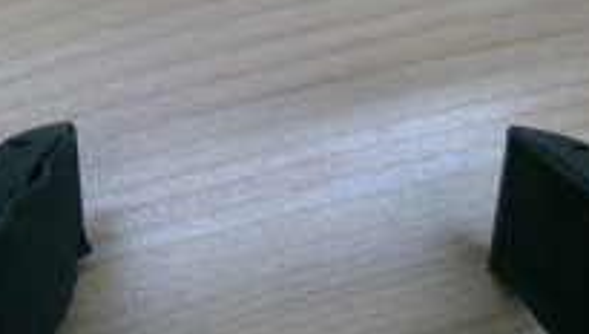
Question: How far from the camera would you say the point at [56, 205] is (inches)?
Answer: ~3.1 inches

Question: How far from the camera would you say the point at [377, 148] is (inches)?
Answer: ~4.6 inches

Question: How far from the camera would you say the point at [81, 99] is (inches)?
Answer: ~4.6 inches

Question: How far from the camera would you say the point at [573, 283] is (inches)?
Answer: ~3.1 inches

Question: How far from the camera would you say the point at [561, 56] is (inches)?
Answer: ~5.2 inches

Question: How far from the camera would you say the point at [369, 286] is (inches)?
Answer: ~4.2 inches

